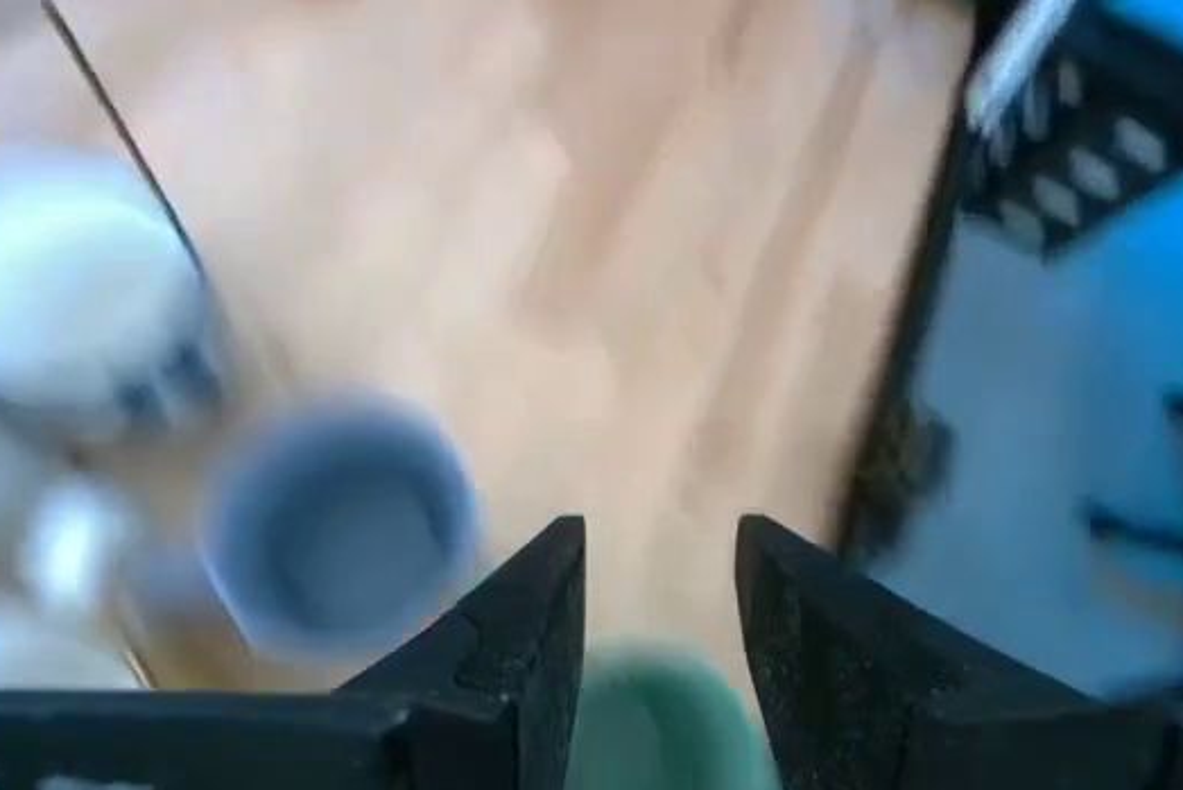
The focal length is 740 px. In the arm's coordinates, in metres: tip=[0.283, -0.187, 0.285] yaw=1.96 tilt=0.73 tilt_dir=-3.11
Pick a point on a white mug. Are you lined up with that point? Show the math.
White mug: at (53, 286)
Spot straight below the gripper: (442, 630)
Gap right in the image ≈ -0.157 m
Gap up in the image ≈ 0.109 m
Image right, in the arm's axes = (cos(yaw), sin(yaw)) = (cos(1.96), sin(1.96)) = (-0.379, 0.925)
Image up, in the arm's axes = (-sin(yaw), cos(yaw)) = (-0.925, -0.379)
Move = gap right × image right + gap up × image up = -0.157 × (-0.379, 0.925) + 0.109 × (-0.925, -0.379) = (-0.041, -0.187) m
Target = tip + move = (0.283, -0.187) + (-0.041, -0.187) = (0.242, -0.374) m
Distance to move = √((-0.041)² + (-0.187)²) = 0.191 m
Lined up (within 0.02 m)? 0.191 ≥ 0.02, so no
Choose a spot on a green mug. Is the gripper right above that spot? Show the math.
Green mug: at (641, 725)
Spot straight below the gripper: (442, 630)
Gap right in the image ≈ 0.093 m
Gap up in the image ≈ -0.046 m
Image right, in the arm's axes = (cos(yaw), sin(yaw)) = (cos(1.96), sin(1.96)) = (-0.379, 0.925)
Image up, in the arm's axes = (-sin(yaw), cos(yaw)) = (-0.925, -0.379)
Move = gap right × image right + gap up × image up = 0.093 × (-0.379, 0.925) + (-0.046) × (-0.925, -0.379) = (0.007, 0.103) m
Target = tip + move = (0.283, -0.187) + (0.007, 0.103) = (0.290, -0.084) m
Distance to move = √(0.007² + 0.103²) = 0.103 m
Lined up (within 0.02 m)? 0.103 ≥ 0.02, so no
